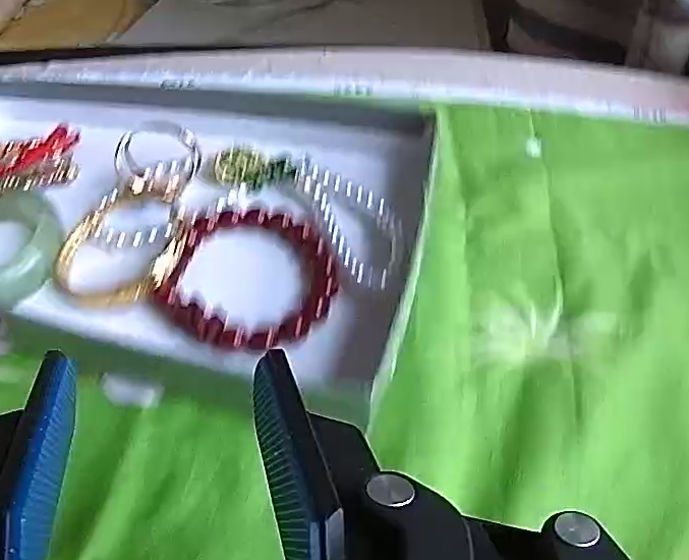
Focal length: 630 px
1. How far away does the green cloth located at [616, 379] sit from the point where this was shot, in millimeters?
Looks like 227 mm.
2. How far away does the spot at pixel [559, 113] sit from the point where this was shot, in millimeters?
Looks like 365 mm.
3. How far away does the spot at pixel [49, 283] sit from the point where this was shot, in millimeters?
Looks like 254 mm.
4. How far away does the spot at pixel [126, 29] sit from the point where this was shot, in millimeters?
Looks like 868 mm.
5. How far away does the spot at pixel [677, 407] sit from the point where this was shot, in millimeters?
Looks like 217 mm.
